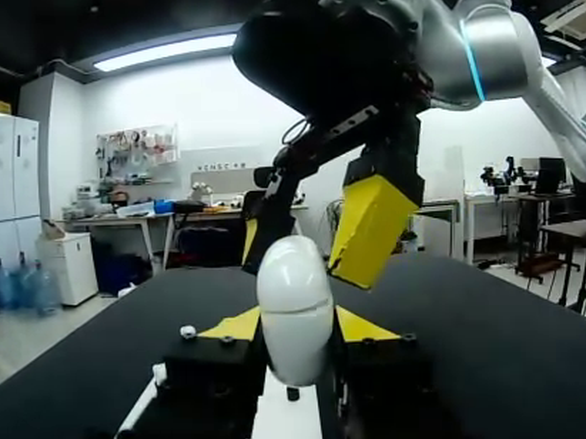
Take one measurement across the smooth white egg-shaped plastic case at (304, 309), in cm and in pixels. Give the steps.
Physical span ≈ 2.6 cm
Edges: (259, 316), (334, 305)
Apparent span = √((334 − 259)² + (316 − 305)²) = 76 px
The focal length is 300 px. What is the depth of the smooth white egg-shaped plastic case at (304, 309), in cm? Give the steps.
Distance from the camera = focal length × physical span / apparent span = 300 × 2.6 / 76 = 10.3 cm
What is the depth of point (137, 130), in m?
3.072
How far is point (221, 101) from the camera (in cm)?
311.0
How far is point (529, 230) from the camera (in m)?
2.519
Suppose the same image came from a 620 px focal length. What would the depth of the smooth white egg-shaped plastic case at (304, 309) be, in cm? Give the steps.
Distance from the camera = focal length × physical span / apparent span = 620 × 2.6 / 76 = 21.2 cm
